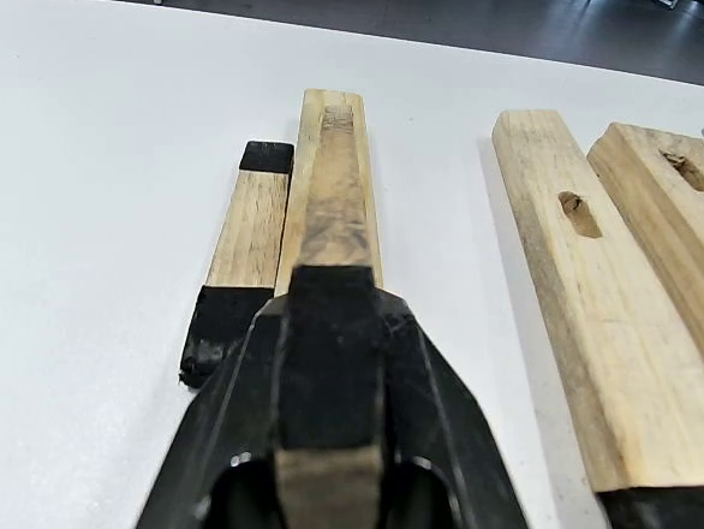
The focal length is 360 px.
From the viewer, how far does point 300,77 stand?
0.284 m

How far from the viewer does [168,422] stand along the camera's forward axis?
0.104 meters

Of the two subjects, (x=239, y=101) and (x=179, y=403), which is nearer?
(x=179, y=403)

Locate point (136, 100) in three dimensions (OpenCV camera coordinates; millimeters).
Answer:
(-136, -103, 234)

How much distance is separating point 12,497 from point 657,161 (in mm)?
287

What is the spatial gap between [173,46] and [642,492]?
0.382 m

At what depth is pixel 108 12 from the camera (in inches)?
13.61

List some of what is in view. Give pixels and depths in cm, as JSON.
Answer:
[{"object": "short black-tipped crossbar", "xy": [244, 236], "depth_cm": 14.0}]

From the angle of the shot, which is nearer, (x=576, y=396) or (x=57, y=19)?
(x=576, y=396)

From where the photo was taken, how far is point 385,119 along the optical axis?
0.250 metres

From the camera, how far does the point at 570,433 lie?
11.5 cm

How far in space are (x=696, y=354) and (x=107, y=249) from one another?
209mm

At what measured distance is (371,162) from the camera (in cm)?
21.1

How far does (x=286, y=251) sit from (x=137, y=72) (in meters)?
0.223

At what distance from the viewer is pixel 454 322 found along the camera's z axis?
0.138 meters

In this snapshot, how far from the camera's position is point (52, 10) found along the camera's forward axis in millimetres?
338

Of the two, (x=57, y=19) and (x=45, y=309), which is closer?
(x=45, y=309)

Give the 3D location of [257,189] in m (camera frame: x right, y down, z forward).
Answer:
(-0.042, -0.033, 0.161)
